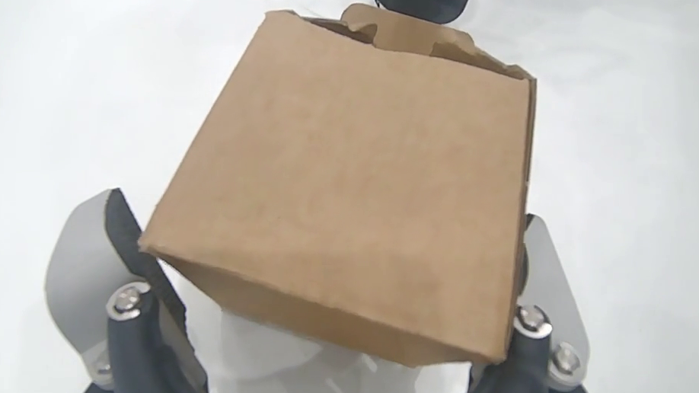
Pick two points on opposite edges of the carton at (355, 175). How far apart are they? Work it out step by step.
Physical size: about 8.0 cm
Edge pixels: (198, 131), (524, 224)
Size in pixels = sqrt((524 - 198)^2 + (224 - 131)^2) = 339 px
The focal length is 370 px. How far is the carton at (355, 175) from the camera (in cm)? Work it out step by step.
Depth = focal length * physical size / size in pixels = 370 * 8.0 / 339 = 8.7 cm
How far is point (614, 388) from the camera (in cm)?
14.1
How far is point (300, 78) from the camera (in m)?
0.098
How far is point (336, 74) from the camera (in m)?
0.100
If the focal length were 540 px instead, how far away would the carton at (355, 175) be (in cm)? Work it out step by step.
Depth = focal length * physical size / size in pixels = 540 * 8.0 / 339 = 12.7 cm
